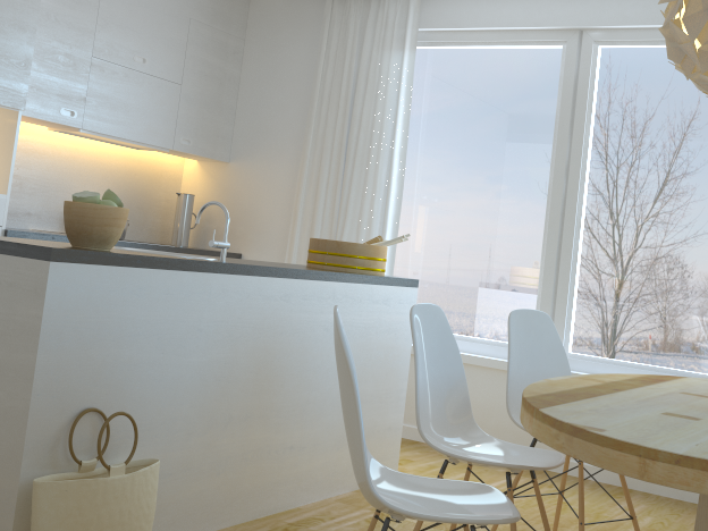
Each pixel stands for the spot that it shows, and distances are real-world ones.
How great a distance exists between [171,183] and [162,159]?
0.64 ft

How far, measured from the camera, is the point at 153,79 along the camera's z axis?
602 cm

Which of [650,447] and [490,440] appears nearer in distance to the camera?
[650,447]

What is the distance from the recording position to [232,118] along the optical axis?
6.74 metres

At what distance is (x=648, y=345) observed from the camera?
5476 millimetres

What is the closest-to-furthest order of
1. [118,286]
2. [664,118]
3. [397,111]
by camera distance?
1. [118,286]
2. [664,118]
3. [397,111]

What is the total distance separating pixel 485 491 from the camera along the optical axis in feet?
8.69

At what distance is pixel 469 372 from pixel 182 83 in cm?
251

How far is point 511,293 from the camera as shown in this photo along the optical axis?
19.2 ft

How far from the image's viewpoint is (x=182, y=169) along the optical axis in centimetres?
695

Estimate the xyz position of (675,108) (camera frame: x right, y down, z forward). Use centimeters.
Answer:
(174, -85, 545)

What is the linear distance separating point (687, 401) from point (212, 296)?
1.56m

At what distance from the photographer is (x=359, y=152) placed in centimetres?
617

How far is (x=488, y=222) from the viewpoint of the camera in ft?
19.5

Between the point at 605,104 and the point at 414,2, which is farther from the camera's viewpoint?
the point at 414,2

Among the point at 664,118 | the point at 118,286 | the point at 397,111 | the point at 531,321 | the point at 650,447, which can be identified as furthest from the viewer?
the point at 397,111

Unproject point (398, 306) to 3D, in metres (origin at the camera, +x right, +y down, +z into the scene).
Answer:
(0.21, 0.19, 4.75)

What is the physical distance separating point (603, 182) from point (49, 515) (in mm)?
3784

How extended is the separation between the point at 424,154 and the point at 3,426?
377 cm

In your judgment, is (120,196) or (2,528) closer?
(2,528)

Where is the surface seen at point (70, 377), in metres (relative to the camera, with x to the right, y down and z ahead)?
(-0.82, 0.32, 2.94)

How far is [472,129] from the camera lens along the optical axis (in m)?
6.02
